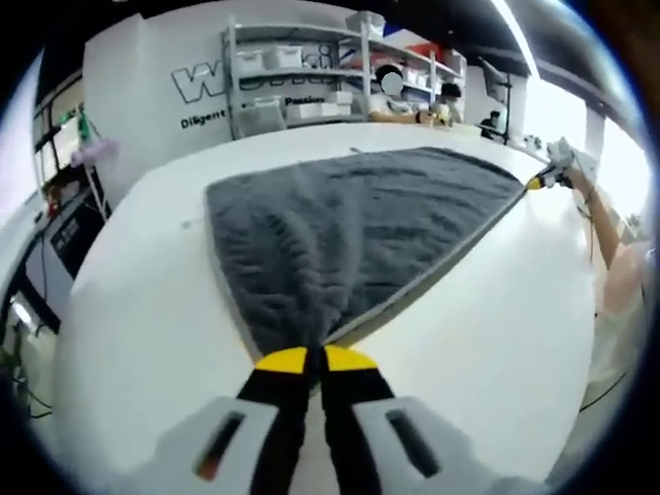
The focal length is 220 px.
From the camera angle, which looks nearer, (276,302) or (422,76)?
(276,302)

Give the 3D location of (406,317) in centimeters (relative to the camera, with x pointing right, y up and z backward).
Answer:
(5.9, -5.0, -14.1)

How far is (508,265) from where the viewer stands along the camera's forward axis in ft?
0.566

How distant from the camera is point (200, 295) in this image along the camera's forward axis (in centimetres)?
16.3

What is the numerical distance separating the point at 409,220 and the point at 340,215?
74 millimetres

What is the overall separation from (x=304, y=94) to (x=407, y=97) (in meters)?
2.064

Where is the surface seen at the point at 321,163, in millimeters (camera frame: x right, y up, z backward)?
(-5, 146, -358)

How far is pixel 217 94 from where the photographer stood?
174.5cm

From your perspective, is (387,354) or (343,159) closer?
(387,354)

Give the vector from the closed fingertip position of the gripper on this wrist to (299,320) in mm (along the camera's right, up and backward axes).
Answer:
(-13, 5, -4)

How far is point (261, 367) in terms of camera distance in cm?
8.2

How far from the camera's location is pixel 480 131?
1084 millimetres

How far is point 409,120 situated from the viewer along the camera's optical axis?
1233 millimetres

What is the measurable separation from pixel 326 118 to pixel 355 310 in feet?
7.897

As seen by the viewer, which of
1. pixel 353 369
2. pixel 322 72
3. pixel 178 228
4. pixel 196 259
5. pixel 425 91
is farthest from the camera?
pixel 425 91

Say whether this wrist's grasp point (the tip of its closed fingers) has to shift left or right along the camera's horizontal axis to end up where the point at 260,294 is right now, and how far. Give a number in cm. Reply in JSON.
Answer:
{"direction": "left", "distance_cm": 4.3}

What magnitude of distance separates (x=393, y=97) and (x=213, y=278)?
184.8cm

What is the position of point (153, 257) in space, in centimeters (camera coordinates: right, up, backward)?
(-21.1, -1.2, -20.6)

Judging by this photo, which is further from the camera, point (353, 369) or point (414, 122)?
point (414, 122)

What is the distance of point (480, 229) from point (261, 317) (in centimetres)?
24.6

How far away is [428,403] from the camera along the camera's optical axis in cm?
9.2

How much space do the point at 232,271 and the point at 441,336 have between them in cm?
17.1

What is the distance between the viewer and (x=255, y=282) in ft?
0.517

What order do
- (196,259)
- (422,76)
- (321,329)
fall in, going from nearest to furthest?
(321,329) < (196,259) < (422,76)

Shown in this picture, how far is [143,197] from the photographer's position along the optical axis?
0.393m

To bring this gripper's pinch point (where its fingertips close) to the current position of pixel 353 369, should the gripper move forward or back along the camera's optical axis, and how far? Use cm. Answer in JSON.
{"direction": "back", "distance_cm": 4.3}

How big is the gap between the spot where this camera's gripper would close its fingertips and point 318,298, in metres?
0.022
